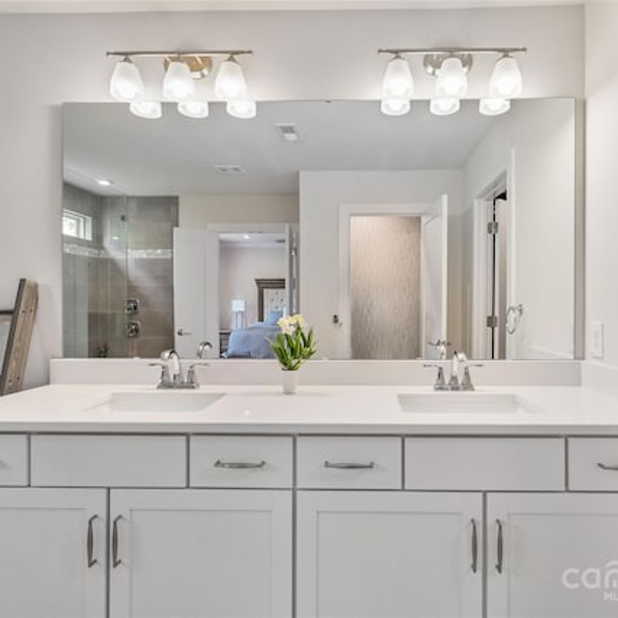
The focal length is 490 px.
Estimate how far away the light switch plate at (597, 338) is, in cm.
178.3
